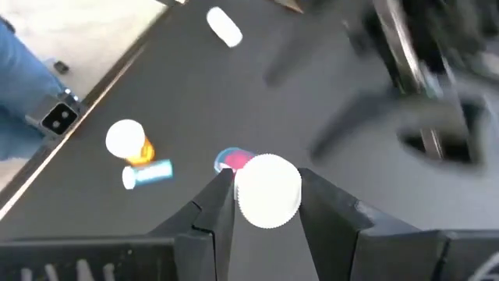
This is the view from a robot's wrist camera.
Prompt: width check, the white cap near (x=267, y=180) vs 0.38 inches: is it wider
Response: yep

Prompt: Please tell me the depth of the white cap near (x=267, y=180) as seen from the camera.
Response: 91 millimetres, roughly.

